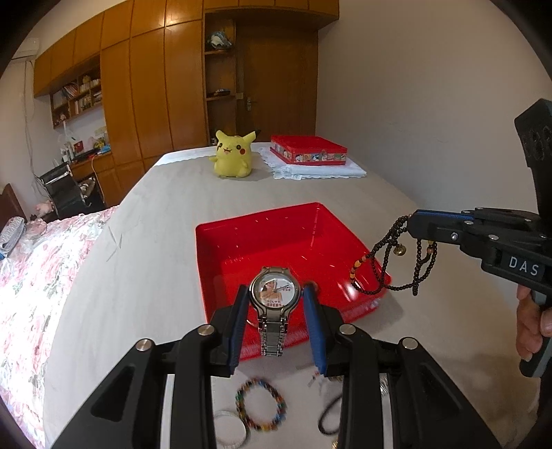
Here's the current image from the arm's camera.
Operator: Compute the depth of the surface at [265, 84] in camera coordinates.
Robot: I'd say 209.5 cm.
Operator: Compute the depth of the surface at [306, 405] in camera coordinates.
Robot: I'd say 18.8 cm.
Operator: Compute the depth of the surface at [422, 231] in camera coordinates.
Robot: I'd say 12.6 cm.
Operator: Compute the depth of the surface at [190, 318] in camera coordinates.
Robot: I'd say 28.1 cm.
